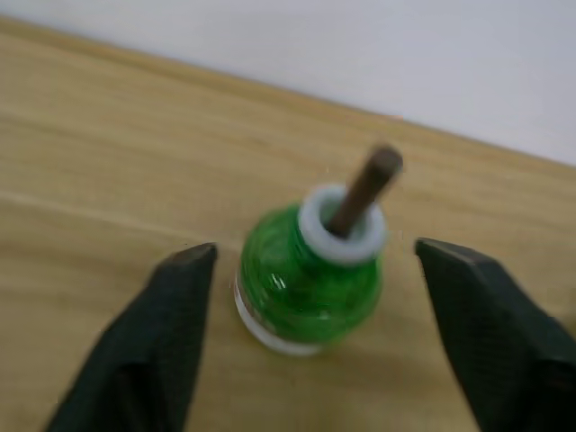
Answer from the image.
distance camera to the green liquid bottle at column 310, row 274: 0.084m
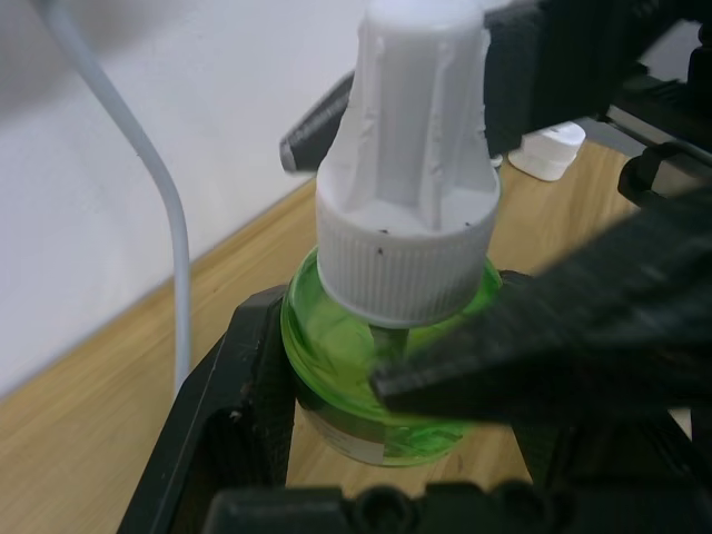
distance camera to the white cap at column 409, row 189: 0.057m
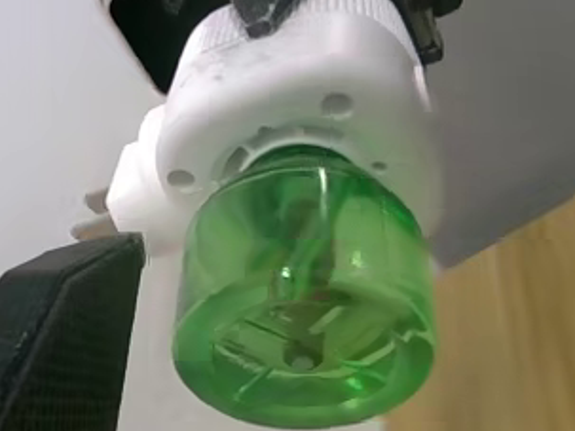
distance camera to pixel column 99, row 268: 0.090m
